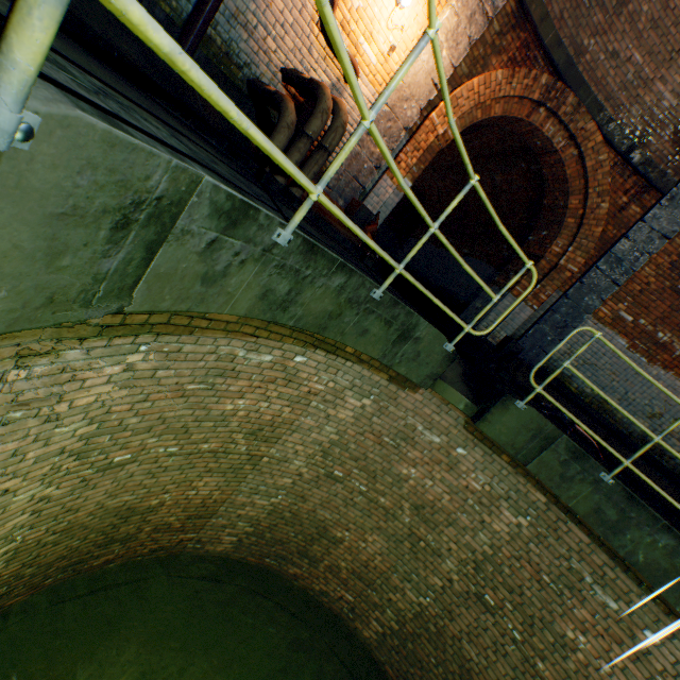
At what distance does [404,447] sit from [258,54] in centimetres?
578

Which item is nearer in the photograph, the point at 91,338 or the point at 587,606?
the point at 91,338

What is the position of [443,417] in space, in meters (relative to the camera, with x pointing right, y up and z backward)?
(1.54, -1.14, -5.04)

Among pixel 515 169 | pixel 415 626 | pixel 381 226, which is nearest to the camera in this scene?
pixel 415 626

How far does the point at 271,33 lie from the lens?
4.34 meters

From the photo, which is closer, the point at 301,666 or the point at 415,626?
the point at 415,626

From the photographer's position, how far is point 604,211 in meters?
6.88

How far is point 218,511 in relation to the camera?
16.4ft

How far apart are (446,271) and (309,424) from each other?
30.9ft

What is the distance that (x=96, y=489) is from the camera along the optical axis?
321cm

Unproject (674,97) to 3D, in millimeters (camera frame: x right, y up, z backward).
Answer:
(6323, 4594, -6434)

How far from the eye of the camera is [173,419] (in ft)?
10.8

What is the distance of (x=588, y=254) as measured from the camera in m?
7.08

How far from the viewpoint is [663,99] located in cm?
645

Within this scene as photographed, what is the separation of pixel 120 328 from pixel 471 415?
4.44 meters

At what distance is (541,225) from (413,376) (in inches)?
234

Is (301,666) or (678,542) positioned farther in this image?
(301,666)

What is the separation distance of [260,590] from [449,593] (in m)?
3.31

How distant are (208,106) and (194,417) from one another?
11.6ft

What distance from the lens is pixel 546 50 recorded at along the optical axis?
5.88m

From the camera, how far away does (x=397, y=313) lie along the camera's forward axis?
3611 mm

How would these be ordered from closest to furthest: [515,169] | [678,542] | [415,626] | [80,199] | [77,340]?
1. [80,199]
2. [77,340]
3. [678,542]
4. [415,626]
5. [515,169]

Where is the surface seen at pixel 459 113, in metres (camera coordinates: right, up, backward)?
(2.11, 4.00, -5.99)
